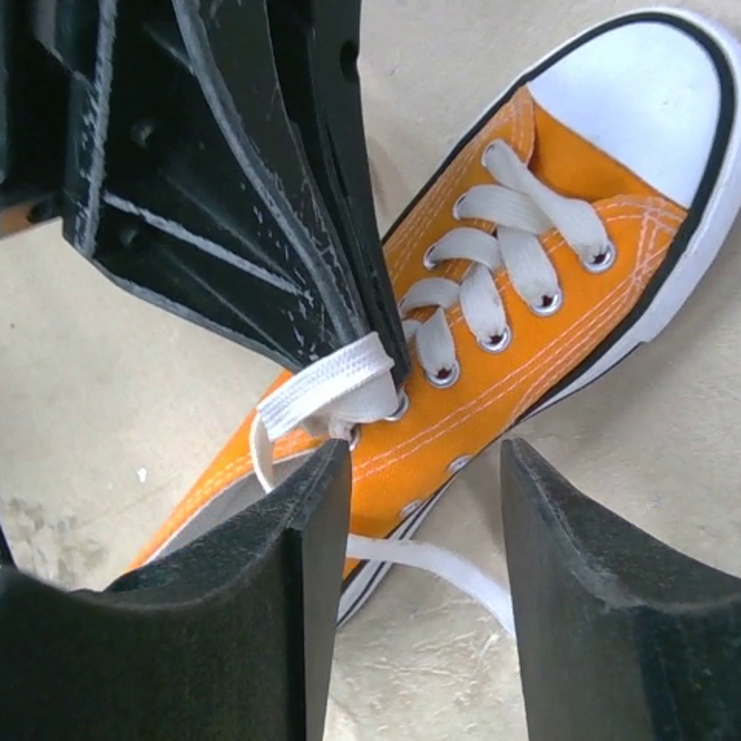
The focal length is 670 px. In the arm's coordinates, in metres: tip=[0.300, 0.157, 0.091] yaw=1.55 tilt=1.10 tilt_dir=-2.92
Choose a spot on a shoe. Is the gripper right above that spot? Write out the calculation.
Shoe: at (556, 235)
Spot straight below the gripper: (484, 456)
Gap right in the picture ~ 0.025 m
Gap up in the picture ~ 0.057 m
Picture right, in the arm's axes = (cos(yaw), sin(yaw)) = (cos(1.55), sin(1.55)) = (0.021, 1.000)
Picture up, in the arm's axes = (-sin(yaw), cos(yaw)) = (-1.000, 0.021)
Move = gap right * picture right + gap up * picture up = 0.025 * (0.021, 1.000) + 0.057 * (-1.000, 0.021) = (-0.056, 0.026) m
New position = tip + move = (0.300, 0.157) + (-0.056, 0.026) = (0.244, 0.183) m
Length of the move = sqrt((-0.056)**2 + 0.026**2) = 0.062 m
Lined up (within 0.02 m)? 0.062 >= 0.02, so no
